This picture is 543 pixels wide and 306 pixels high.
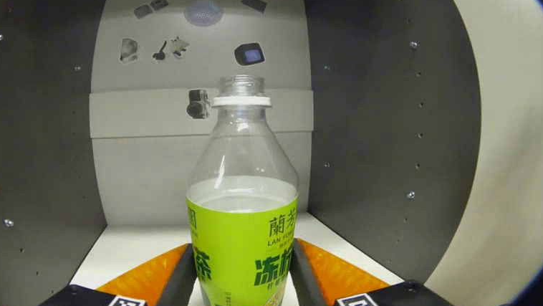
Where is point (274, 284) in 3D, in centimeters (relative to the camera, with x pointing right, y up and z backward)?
(0.5, -8.7, -11.4)

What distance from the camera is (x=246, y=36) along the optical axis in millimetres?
320

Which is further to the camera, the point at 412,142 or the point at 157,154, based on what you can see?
the point at 157,154

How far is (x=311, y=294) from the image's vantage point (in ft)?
0.276

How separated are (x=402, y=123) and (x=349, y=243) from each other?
0.632 ft

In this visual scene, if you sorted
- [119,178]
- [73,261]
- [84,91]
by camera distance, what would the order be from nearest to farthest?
[73,261] → [84,91] → [119,178]

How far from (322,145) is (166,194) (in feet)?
0.834

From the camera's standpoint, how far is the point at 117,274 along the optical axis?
0.179 metres

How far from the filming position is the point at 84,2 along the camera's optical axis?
16.4 cm

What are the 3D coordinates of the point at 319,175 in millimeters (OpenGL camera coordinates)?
(77, -40, -355)

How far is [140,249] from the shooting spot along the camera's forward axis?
24.2cm

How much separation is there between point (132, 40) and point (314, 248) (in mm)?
373

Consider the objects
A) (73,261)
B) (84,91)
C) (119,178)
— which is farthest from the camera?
(119,178)

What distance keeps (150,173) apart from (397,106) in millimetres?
336

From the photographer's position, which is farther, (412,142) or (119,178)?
(119,178)

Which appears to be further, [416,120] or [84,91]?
[84,91]

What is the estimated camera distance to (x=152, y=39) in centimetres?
27.1

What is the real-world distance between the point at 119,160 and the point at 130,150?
0.025m

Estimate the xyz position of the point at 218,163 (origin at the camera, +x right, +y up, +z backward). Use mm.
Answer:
(-25, -6, -107)

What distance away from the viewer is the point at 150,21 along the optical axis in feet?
0.864

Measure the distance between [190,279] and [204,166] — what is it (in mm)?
79

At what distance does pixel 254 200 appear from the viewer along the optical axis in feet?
0.332

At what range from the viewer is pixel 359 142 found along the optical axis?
26.7 centimetres
